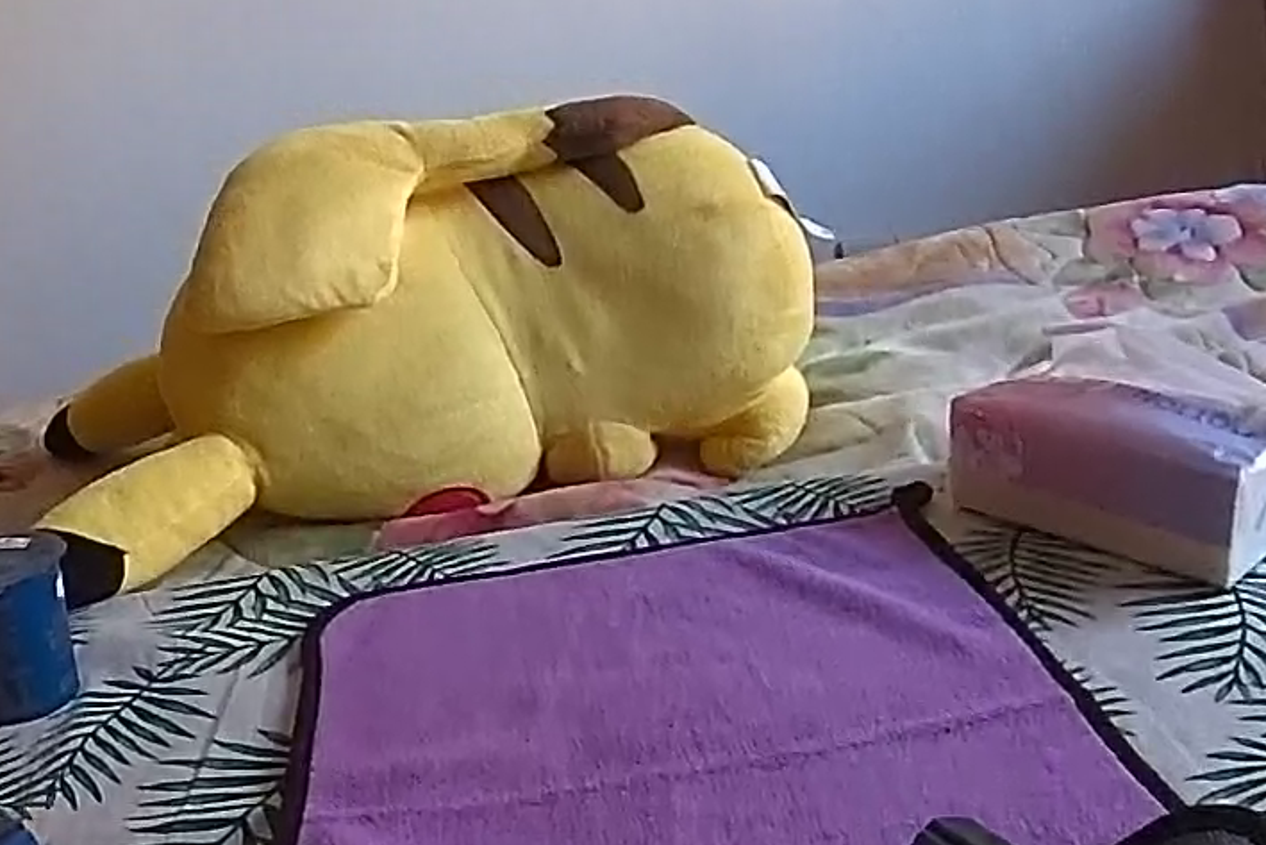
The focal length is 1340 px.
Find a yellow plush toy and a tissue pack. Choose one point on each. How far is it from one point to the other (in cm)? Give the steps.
Yellow plush toy: at (472, 342), depth: about 71.6 cm
Tissue pack: at (1132, 472), depth: about 51.2 cm
Difference across the image: about 28.9 cm
Depth difference = 71.6 - 51.2 = 20.4 cm
Distance = sqrt(difference across the image^2 + depth difference^2) = sqrt(28.9^2 + 20.4^2) = 35.4 cm
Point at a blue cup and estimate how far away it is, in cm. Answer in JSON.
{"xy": [8, 627], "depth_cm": 51.7}
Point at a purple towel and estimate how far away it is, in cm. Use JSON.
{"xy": [702, 715], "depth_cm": 46.2}
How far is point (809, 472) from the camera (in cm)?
73.5
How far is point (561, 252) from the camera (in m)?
0.726
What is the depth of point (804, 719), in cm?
45.0
